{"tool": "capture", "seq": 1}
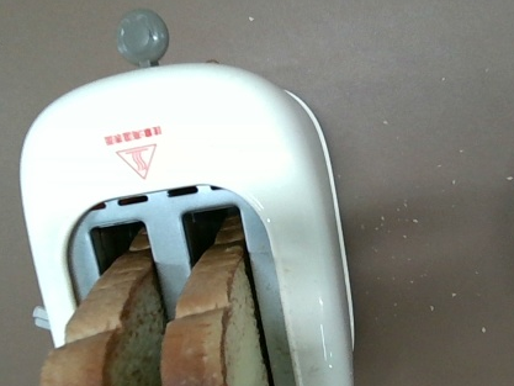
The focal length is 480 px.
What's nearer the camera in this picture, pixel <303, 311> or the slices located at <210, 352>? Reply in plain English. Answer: It looks like the slices located at <210, 352> is nearer.
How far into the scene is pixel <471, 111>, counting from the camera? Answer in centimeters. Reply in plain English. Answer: Approximately 32.7 cm.
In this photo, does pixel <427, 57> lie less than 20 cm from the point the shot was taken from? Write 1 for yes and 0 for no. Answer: 0
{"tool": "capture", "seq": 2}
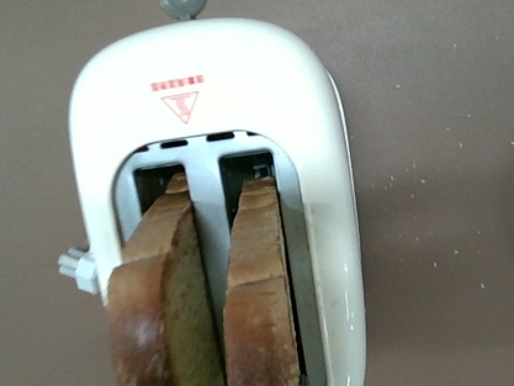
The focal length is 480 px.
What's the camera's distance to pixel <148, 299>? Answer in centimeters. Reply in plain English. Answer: 17.0 cm from the camera.
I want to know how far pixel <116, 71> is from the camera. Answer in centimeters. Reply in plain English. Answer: Roughly 22.0 cm.
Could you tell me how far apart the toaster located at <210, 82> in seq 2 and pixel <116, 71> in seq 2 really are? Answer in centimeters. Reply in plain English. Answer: Straight line: 4.2 cm.
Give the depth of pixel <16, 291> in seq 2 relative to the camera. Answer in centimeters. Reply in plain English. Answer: Roughly 43.3 cm.
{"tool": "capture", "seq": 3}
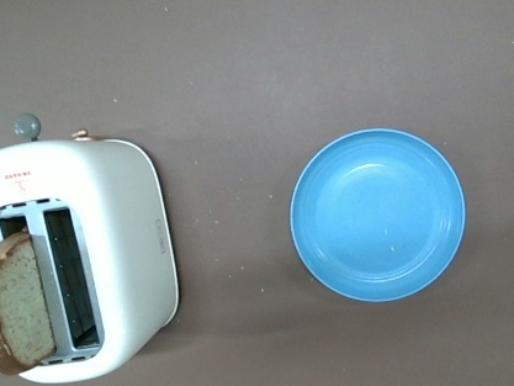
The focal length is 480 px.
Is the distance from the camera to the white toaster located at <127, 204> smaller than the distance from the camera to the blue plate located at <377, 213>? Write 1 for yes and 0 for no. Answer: 1
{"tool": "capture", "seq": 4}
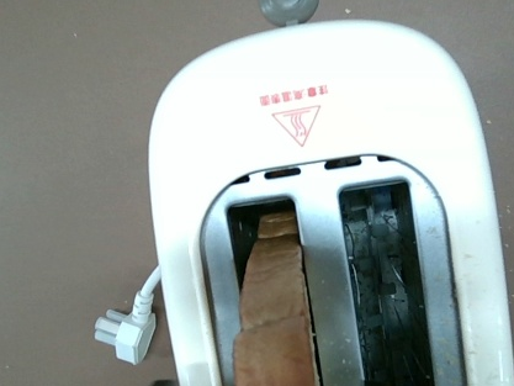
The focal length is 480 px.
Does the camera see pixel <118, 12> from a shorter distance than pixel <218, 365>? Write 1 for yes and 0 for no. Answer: 0
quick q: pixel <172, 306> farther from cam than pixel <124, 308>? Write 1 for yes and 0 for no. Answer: 0
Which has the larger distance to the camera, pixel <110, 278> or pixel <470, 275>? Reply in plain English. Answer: Pixel <110, 278> is farther.
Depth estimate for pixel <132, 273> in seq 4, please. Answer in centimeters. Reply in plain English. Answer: Approximately 35.3 cm.
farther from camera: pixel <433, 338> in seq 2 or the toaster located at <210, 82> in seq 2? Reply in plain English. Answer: Pixel <433, 338> in seq 2 lies farther out.
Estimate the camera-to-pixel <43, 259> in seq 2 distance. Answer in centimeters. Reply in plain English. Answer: 42.4 cm or so.
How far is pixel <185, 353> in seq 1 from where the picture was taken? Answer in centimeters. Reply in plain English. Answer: Its depth is about 14.3 cm.
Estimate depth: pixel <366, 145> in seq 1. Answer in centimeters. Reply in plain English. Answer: Looks like 34.1 cm.
